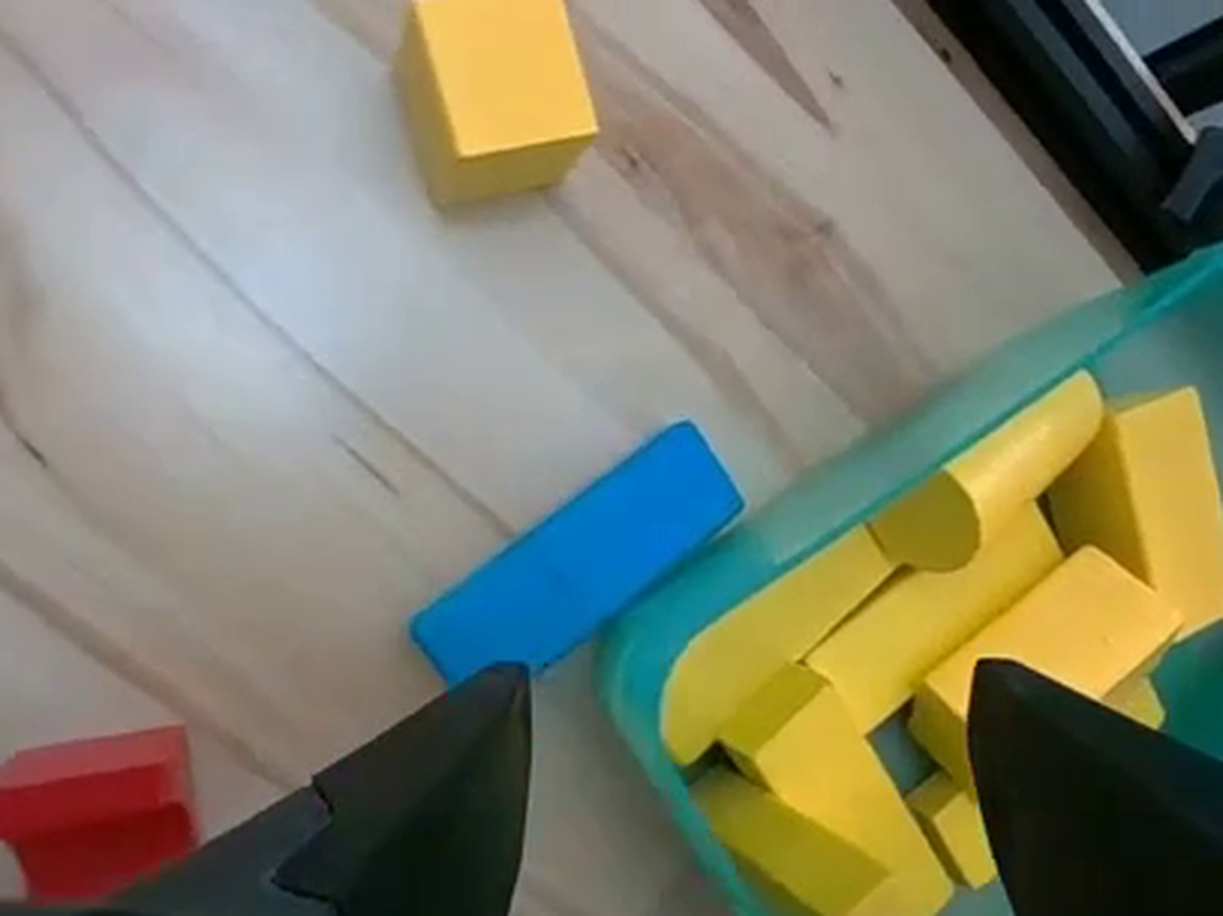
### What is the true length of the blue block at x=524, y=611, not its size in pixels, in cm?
It's 7.5 cm long.

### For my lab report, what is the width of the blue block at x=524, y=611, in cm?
It measures about 2.4 cm.

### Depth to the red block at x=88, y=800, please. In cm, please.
16.5 cm or so.

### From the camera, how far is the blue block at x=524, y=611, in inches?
It's roughly 8.0 in from the lens.

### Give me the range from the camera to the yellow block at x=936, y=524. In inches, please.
8.4 in from the camera.

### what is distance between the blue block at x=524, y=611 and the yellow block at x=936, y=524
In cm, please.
9.1 cm

